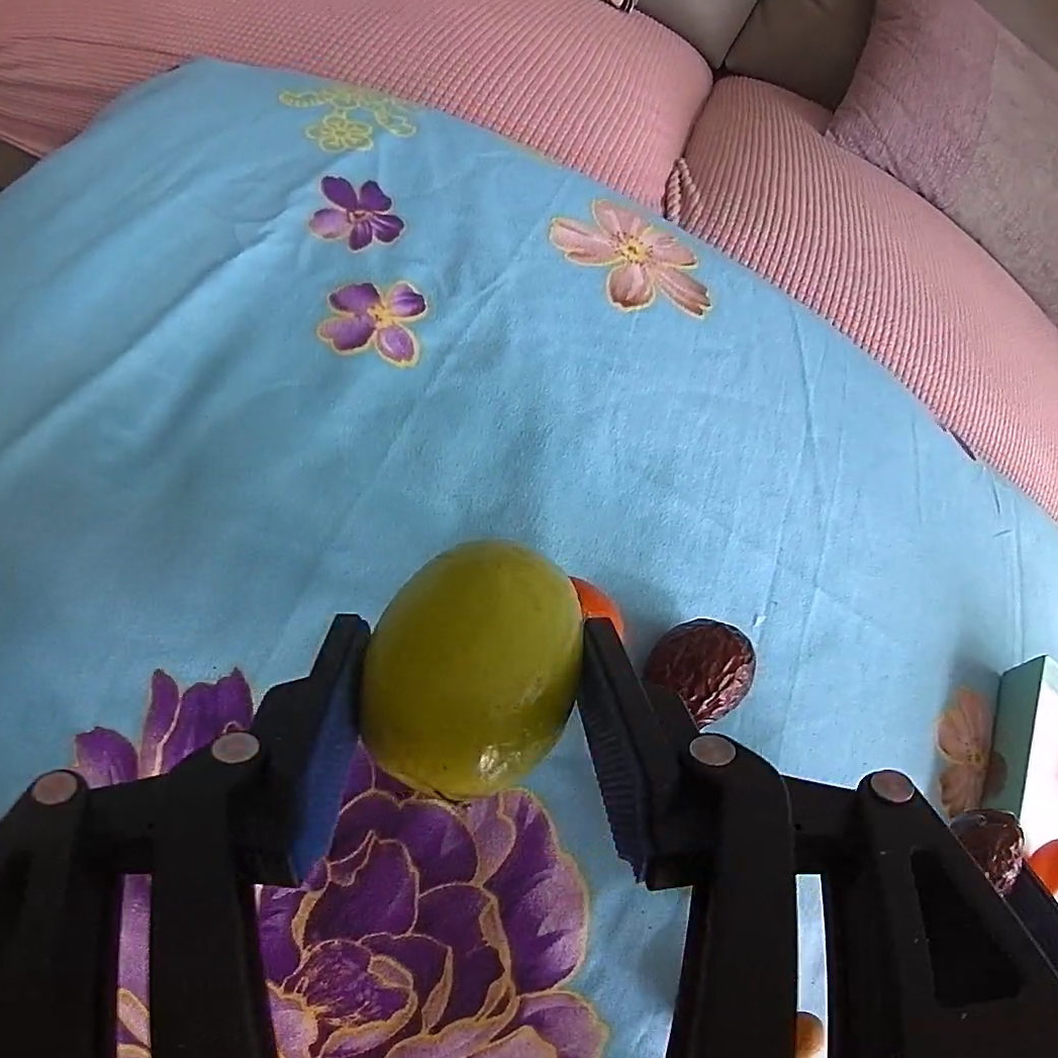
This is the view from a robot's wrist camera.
Question: Range to the blue cloth at (103, 452)?
Answer: Estimated at 17.5cm.

Question: How wide must the gripper open to fit around the green fruit at (474, 657)?
Answer: Probably around 3.6cm.

Question: Let me check the distance from the blue cloth at (103, 452) to the green fruit at (474, 657).
Answer: I get 14.7cm.

